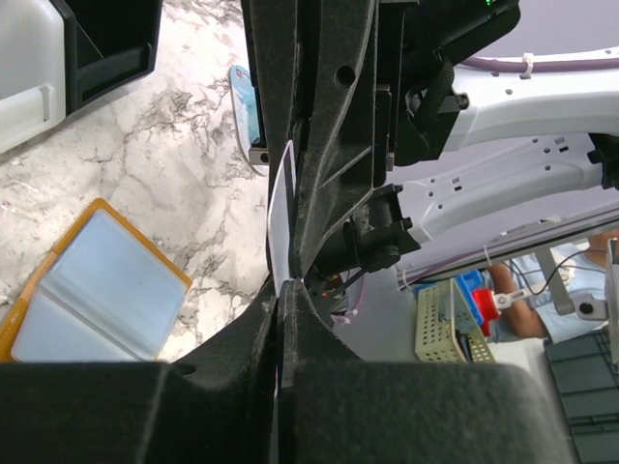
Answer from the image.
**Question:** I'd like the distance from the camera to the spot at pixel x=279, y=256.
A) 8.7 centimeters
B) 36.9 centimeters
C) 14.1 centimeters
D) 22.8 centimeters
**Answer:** C

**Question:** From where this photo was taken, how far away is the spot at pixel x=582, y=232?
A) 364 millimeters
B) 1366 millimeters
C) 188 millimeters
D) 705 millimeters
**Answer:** D

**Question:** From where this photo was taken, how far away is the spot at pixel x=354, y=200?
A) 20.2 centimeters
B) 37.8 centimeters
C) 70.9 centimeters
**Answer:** A

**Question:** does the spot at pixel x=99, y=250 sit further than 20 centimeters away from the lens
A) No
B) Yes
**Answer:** B

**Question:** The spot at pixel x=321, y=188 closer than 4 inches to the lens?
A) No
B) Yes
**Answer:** A

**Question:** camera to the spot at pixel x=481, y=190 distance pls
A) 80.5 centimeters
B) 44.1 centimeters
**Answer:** B

